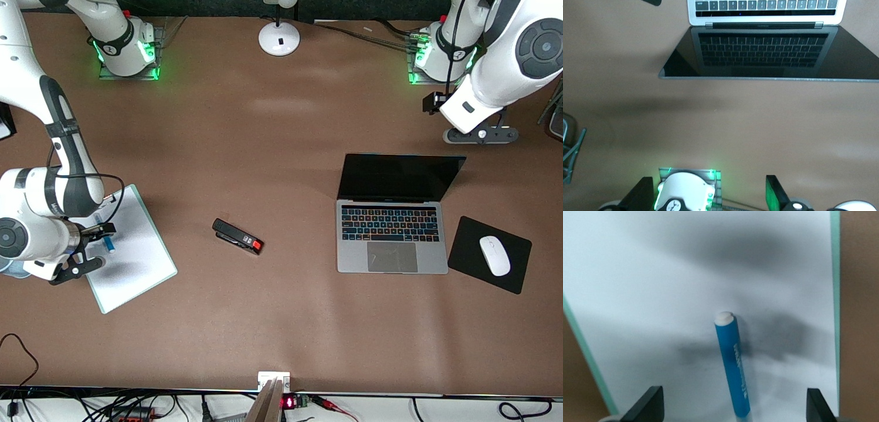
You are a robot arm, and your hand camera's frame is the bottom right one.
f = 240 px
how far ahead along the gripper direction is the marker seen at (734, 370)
approx. 3.6 cm
